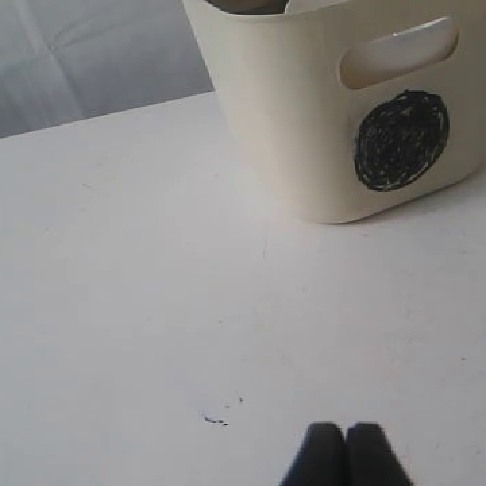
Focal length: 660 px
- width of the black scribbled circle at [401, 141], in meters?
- It measures about 0.069 meters.
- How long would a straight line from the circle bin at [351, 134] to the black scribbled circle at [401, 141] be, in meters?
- roughly 0.037 meters
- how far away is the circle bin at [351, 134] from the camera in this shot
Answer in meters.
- 0.414 meters or so.
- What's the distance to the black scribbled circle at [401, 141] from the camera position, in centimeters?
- It's roughly 43.2 centimeters from the lens.
